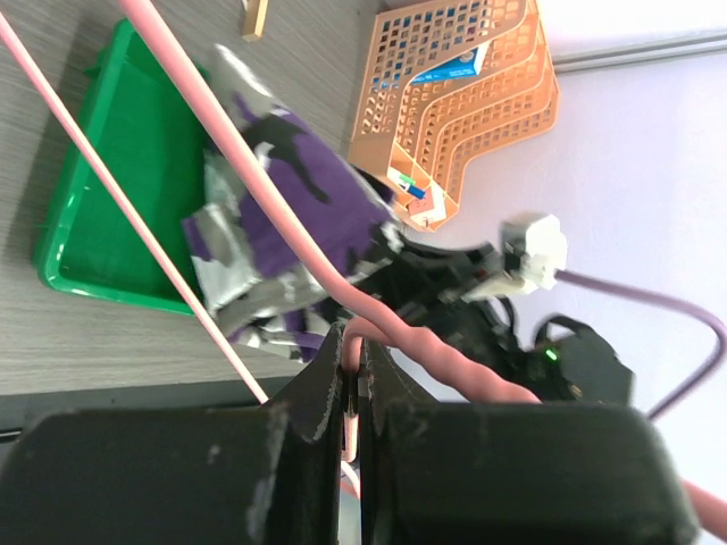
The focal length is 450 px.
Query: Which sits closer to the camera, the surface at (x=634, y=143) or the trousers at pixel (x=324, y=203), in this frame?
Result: the trousers at pixel (x=324, y=203)
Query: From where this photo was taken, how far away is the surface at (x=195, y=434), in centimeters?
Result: around 3.3 centimeters
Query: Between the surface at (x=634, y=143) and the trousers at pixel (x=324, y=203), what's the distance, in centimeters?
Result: around 75.2 centimeters
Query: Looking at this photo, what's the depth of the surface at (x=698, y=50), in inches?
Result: around 32.0 inches
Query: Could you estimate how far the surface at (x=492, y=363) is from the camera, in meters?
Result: around 0.349 meters
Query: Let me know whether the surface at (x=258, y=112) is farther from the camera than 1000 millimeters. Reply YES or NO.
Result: NO
